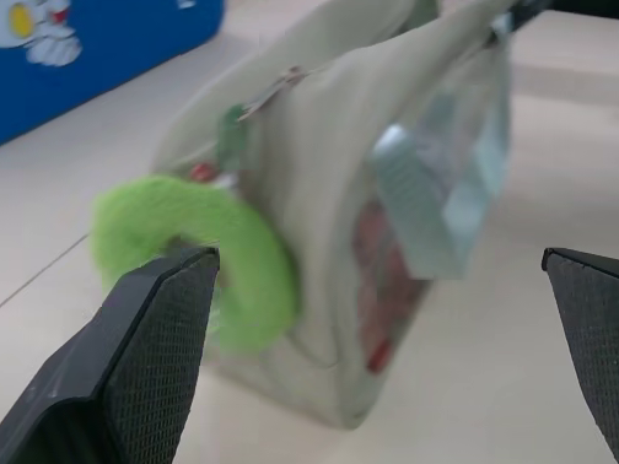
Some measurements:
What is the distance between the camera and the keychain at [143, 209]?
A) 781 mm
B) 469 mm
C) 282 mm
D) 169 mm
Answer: D) 169 mm
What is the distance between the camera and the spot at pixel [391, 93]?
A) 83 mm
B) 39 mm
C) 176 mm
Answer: C) 176 mm
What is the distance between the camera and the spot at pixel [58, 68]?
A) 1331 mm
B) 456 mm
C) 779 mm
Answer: B) 456 mm
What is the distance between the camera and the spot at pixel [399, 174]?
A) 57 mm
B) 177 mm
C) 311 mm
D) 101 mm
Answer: B) 177 mm
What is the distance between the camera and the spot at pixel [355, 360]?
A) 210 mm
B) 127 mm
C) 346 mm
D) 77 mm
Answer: A) 210 mm
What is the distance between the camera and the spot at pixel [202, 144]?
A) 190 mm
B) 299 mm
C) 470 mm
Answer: A) 190 mm
